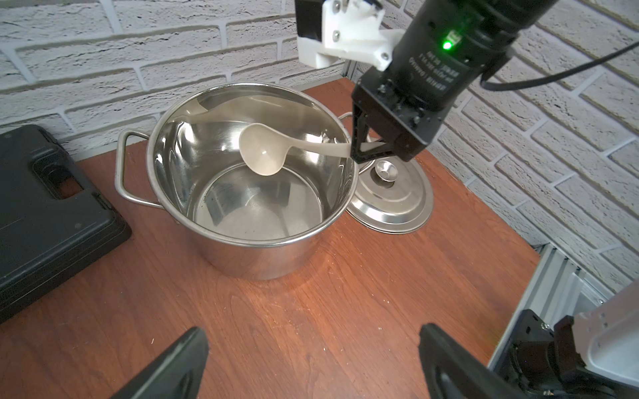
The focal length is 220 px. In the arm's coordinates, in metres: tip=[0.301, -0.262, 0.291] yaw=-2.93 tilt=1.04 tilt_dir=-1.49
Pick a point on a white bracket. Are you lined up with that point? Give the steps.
White bracket: pixel (353, 39)
Going straight down, the gripper lands at: (272, 347)
Error right in the picture: about 0.027 m
Error up in the picture: about 0.195 m
Picture right, in the arm's axes = (cos(yaw), sin(yaw)) = (cos(-2.93), sin(-2.93)) = (-0.978, -0.210)
Picture up, in the arm's axes = (-sin(yaw), cos(yaw)) = (0.210, -0.978)
Move = error right * picture right + error up * picture up = 0.027 * (-0.978, -0.210) + 0.195 * (0.210, -0.978) = (0.015, -0.196) m
Target = tip + move = (0.301, -0.262) + (0.015, -0.196) = (0.316, -0.458) m
Length of the move = sqrt(0.015^2 + (-0.196)^2) = 0.197 m
Lined up (within 0.02 m)? 0.197 >= 0.02, so no
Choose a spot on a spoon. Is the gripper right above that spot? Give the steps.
Spoon: pixel (265, 144)
Going straight down, the gripper lands at: (272, 347)
Error right in the picture: about -0.044 m
Error up in the picture: about 0.259 m
Picture right, in the arm's axes = (cos(yaw), sin(yaw)) = (cos(-2.93), sin(-2.93)) = (-0.978, -0.210)
Picture up, in the arm's axes = (-sin(yaw), cos(yaw)) = (0.210, -0.978)
Move = error right * picture right + error up * picture up = -0.044 * (-0.978, -0.210) + 0.259 * (0.210, -0.978) = (0.097, -0.244) m
Target = tip + move = (0.301, -0.262) + (0.097, -0.244) = (0.398, -0.506) m
Length of the move = sqrt(0.097^2 + (-0.244)^2) = 0.263 m
Lined up (within 0.02 m)? 0.263 >= 0.02, so no
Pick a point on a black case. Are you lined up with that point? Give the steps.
Black case: pixel (58, 230)
Going straight down, the gripper lands at: (272, 347)
Error right in the picture: about -0.291 m
Error up in the picture: about 0.121 m
Picture right, in the arm's axes = (cos(yaw), sin(yaw)) = (cos(-2.93), sin(-2.93)) = (-0.978, -0.210)
Picture up, in the arm's axes = (-sin(yaw), cos(yaw)) = (0.210, -0.978)
Move = error right * picture right + error up * picture up = -0.291 * (-0.978, -0.210) + 0.121 * (0.210, -0.978) = (0.310, -0.057) m
Target = tip + move = (0.301, -0.262) + (0.310, -0.057) = (0.611, -0.319) m
Length of the move = sqrt(0.310^2 + (-0.057)^2) = 0.315 m
Lined up (within 0.02 m)? 0.315 >= 0.02, so no
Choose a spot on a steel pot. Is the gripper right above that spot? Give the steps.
Steel pot: pixel (254, 219)
Going straight down, the gripper lands at: (272, 347)
Error right in the picture: about -0.052 m
Error up in the picture: about 0.189 m
Picture right, in the arm's axes = (cos(yaw), sin(yaw)) = (cos(-2.93), sin(-2.93)) = (-0.978, -0.210)
Picture up, in the arm's axes = (-sin(yaw), cos(yaw)) = (0.210, -0.978)
Move = error right * picture right + error up * picture up = -0.052 * (-0.978, -0.210) + 0.189 * (0.210, -0.978) = (0.091, -0.174) m
Target = tip + move = (0.301, -0.262) + (0.091, -0.174) = (0.392, -0.436) m
Length of the move = sqrt(0.091^2 + (-0.174)^2) = 0.196 m
Lined up (within 0.02 m)? 0.196 >= 0.02, so no
